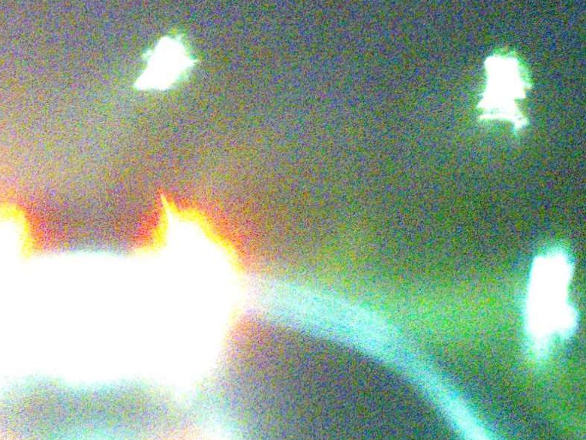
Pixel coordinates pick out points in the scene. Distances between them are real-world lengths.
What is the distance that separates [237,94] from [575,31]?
17.6 m

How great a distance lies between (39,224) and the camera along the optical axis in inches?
624

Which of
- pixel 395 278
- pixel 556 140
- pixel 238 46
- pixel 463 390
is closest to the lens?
pixel 463 390

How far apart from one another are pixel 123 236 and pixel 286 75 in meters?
44.5

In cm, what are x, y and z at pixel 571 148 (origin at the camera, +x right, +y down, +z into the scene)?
(462, -118, 4279)

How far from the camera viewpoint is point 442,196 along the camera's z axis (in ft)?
148

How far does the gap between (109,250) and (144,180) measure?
0.49 metres

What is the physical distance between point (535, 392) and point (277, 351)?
471 centimetres

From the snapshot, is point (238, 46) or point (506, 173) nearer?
point (506, 173)

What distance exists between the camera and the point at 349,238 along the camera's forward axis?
175ft

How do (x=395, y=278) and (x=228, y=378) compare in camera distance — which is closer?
(x=228, y=378)

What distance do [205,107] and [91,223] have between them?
44271 mm

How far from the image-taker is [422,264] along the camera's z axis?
148 ft

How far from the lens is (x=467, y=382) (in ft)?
64.8

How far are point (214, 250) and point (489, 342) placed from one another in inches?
366

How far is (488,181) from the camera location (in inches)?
1753

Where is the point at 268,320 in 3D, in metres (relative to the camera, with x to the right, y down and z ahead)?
(-0.15, 0.61, 15.79)

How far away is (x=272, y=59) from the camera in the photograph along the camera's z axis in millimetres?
60093

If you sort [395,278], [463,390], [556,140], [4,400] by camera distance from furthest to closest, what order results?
[395,278] → [556,140] → [463,390] → [4,400]

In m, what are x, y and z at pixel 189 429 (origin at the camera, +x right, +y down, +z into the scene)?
(-0.63, 1.27, 15.61)

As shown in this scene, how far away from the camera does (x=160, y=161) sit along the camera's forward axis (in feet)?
51.8

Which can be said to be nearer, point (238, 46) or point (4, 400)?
point (4, 400)

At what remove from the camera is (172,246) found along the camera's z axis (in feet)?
52.3
